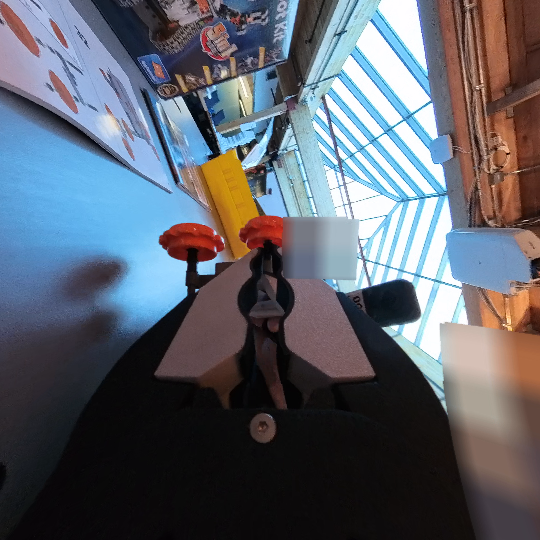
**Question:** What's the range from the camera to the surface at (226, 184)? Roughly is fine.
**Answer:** Around 60cm.

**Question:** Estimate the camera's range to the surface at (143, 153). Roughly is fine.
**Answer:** Around 21cm.

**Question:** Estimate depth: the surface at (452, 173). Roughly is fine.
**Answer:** Around 232cm.

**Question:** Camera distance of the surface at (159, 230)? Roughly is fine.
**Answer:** Around 19cm.

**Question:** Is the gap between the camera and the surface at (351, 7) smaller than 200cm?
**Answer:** No.

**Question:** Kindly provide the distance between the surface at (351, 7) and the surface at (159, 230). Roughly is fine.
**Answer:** Around 555cm.

